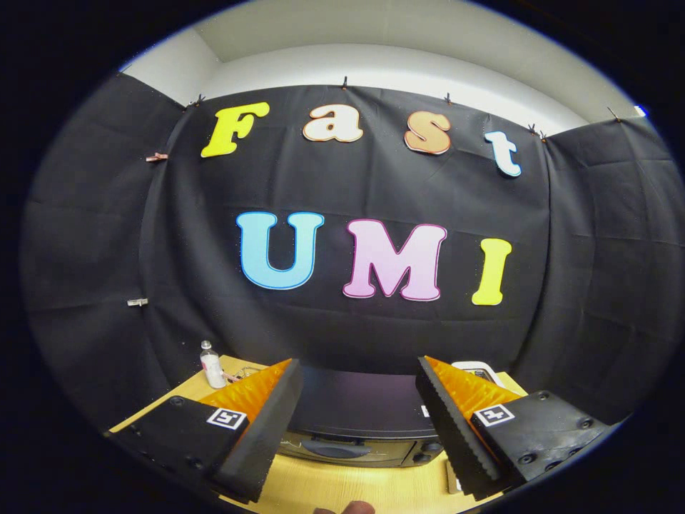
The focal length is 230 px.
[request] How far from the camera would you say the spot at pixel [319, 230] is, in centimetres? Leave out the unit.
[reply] 80.9
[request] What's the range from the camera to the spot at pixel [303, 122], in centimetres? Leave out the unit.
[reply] 80.7
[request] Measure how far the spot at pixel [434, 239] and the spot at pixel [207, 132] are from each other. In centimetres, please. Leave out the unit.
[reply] 113.1
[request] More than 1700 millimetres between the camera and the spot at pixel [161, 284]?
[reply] nope
